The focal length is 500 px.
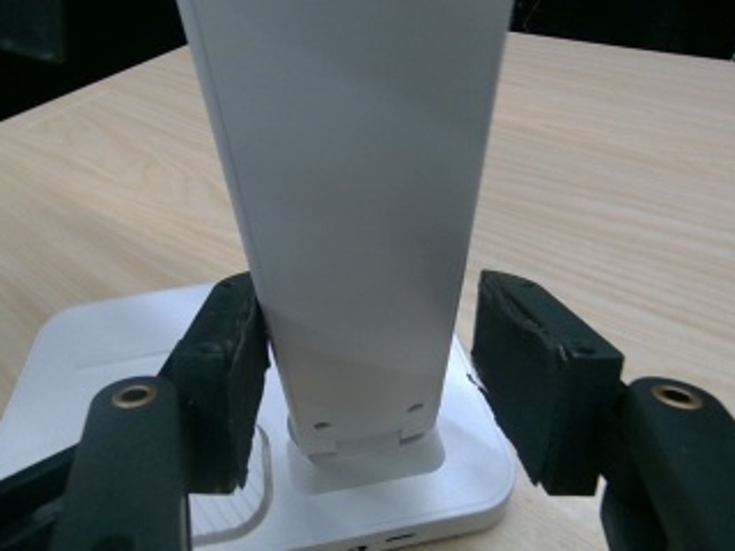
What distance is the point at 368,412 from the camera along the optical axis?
0.126 metres

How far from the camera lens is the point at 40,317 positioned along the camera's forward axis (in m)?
0.226

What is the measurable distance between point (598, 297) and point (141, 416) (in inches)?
8.29

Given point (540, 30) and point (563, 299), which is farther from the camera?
point (540, 30)

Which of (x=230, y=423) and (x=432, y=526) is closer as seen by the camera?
(x=230, y=423)

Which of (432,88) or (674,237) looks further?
(674,237)

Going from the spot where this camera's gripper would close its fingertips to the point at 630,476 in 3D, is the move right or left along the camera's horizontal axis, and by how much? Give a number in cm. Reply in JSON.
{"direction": "right", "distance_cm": 3.5}

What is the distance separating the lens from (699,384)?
193 mm

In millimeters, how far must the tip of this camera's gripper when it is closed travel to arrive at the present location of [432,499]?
75

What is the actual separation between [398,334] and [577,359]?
0.107ft

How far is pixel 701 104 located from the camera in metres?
0.357

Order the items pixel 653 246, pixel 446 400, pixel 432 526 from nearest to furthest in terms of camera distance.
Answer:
pixel 432 526
pixel 446 400
pixel 653 246

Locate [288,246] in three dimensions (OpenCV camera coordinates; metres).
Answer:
(-0.012, -0.004, 0.077)

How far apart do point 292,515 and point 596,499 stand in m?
0.095

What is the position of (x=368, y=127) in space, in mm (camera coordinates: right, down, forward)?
(0, -19, 65)

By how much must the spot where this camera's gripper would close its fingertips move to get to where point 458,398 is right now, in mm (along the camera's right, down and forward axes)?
(32, 38, 70)

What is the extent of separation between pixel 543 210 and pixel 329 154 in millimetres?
230

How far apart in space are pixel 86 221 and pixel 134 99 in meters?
0.179

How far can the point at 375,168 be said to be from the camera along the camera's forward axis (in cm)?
6.9

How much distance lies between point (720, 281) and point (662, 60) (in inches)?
10.45

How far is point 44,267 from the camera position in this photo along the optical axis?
0.831 ft

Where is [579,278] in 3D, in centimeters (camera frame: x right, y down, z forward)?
(9.6, 0.2, 23.5)

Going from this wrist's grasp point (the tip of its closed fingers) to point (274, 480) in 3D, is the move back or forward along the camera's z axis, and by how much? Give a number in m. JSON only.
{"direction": "forward", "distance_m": 0.048}

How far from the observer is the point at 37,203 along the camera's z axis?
0.983ft

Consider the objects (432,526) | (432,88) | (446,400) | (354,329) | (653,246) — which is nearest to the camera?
(432,88)

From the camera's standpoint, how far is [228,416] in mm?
69

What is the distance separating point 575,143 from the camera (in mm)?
324
